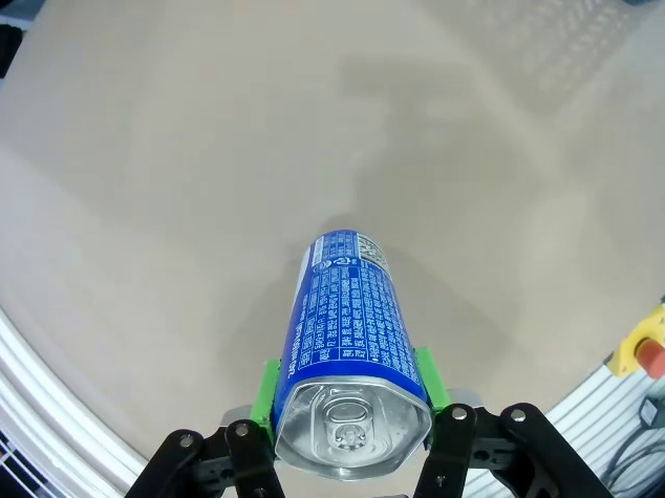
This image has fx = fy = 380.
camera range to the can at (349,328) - 5.1 in
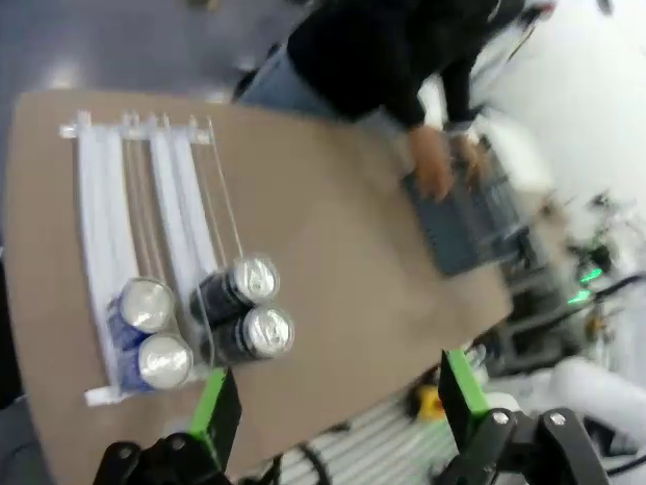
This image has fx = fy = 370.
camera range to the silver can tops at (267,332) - 14.6 in
